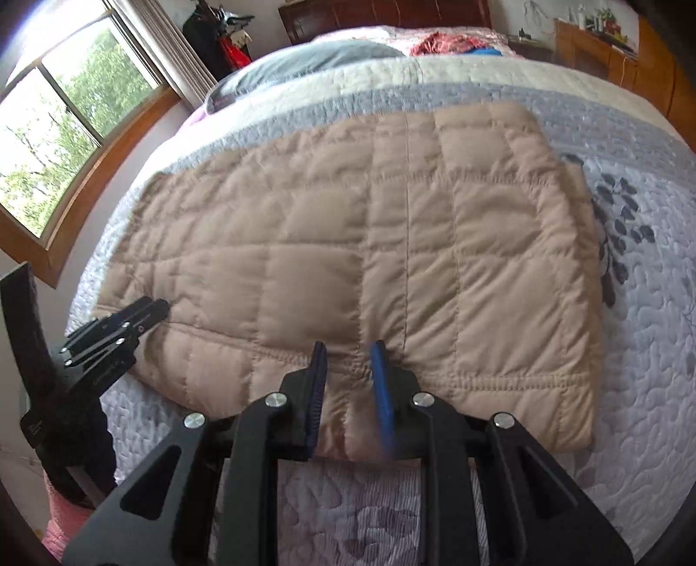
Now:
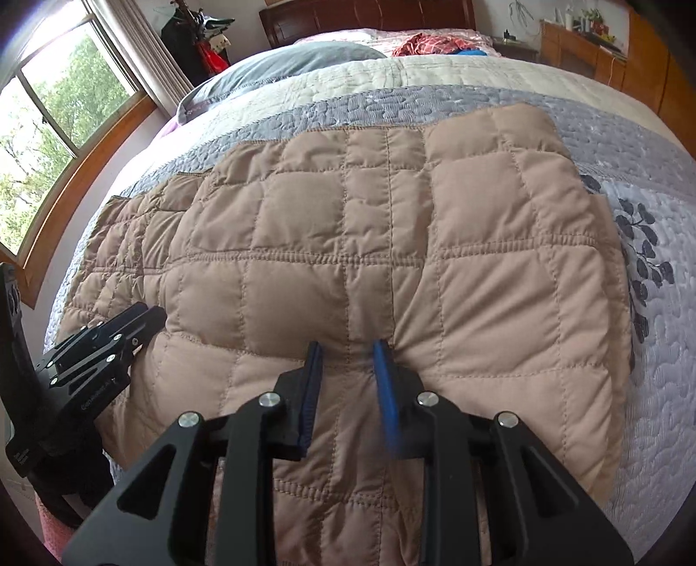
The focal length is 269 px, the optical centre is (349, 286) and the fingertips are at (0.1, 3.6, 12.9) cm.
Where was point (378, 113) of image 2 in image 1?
[398, 106]
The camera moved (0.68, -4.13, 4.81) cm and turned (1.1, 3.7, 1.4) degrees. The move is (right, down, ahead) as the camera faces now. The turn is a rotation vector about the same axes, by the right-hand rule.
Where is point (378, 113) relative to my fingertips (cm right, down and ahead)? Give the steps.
Match in image 1: (398, 106)
Lens distortion: too large to triangulate
Depth by eye ≈ 24.3 cm
Right of the camera ≈ 3.1 cm
Down from the camera ≈ -18.5 cm
Offset = (right, down, depth) - fingertips = (3.1, -18.5, 24.3) - (0.1, 3.6, 12.9) = (3.0, -22.1, 11.4) cm
Would closing now pinch that exact spot? no
